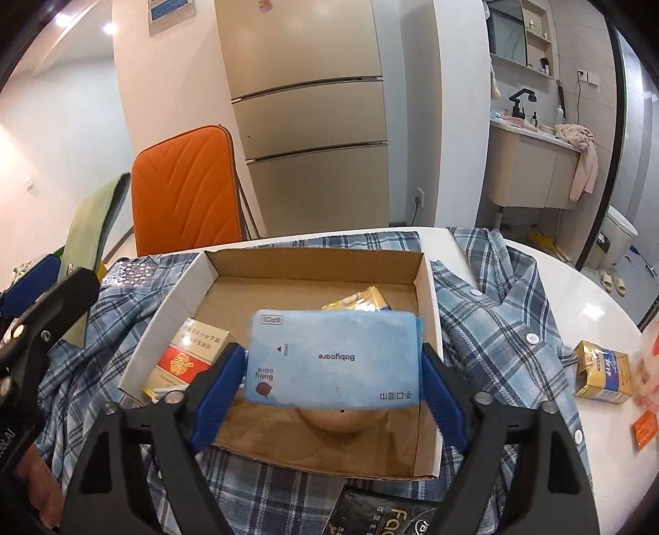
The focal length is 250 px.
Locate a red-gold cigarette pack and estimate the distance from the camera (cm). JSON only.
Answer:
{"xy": [185, 362], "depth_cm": 17.7}

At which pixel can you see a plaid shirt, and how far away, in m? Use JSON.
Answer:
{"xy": [494, 309], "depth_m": 0.188}

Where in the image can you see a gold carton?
(601,370)

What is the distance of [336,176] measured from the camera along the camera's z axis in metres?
0.874

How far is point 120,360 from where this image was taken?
0.653ft

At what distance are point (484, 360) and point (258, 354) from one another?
15.0 cm

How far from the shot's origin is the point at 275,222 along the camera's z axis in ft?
3.289

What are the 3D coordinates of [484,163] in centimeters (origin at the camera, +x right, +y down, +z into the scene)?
(68.5, -50.2, 88.1)

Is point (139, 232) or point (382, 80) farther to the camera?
point (382, 80)

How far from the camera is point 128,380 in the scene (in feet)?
0.496

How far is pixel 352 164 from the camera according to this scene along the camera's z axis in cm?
84.1

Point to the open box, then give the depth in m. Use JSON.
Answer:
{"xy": [173, 304], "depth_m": 0.219}

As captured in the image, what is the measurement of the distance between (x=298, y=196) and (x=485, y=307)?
2.782 feet

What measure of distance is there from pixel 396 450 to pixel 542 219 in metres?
2.180

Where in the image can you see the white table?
[577, 296]

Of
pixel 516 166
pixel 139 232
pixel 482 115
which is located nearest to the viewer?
pixel 139 232

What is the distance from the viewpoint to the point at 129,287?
281mm

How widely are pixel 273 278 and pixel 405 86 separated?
4.481ft

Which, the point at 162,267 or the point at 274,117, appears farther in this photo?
the point at 274,117

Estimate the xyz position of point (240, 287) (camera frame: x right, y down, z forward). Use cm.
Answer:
(-9.9, 1.1, 26.9)

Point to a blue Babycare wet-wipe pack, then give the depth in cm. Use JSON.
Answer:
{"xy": [333, 353], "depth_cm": 10.1}

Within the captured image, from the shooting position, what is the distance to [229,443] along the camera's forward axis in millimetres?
149

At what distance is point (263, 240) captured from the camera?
1.173 feet
